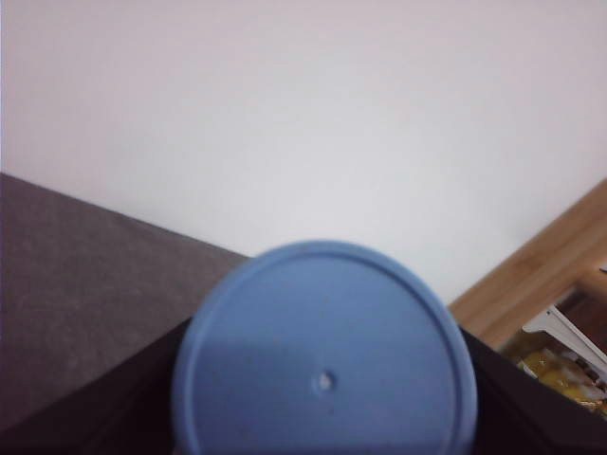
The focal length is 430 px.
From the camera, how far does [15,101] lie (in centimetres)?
41.2

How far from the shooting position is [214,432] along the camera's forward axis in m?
0.08

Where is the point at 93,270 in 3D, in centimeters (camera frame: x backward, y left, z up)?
(-43.7, 22.5, -4.4)

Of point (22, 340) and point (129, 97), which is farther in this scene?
point (129, 97)

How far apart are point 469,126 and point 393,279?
69.4cm

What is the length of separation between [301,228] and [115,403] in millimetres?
644

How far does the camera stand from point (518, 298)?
6.72 inches

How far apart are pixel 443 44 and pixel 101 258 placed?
501 mm

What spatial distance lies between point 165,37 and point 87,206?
0.21 meters

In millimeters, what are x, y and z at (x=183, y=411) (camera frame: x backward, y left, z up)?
(-80, 24, -34)

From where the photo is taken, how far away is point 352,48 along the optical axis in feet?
1.74

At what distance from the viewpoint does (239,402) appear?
82 mm

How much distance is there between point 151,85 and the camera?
0.46m

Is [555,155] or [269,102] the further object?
[555,155]

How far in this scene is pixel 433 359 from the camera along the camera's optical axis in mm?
88

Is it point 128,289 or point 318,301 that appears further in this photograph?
point 128,289

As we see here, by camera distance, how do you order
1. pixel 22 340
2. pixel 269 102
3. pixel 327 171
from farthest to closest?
pixel 327 171 → pixel 269 102 → pixel 22 340

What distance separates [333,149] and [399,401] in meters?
0.57

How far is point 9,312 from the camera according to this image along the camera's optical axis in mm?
337

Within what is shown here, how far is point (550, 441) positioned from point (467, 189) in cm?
81.8

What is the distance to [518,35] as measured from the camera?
62.3cm

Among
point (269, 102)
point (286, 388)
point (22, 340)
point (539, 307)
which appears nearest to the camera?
point (286, 388)

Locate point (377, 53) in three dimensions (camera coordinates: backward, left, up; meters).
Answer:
(-0.551, -0.079, 0.221)
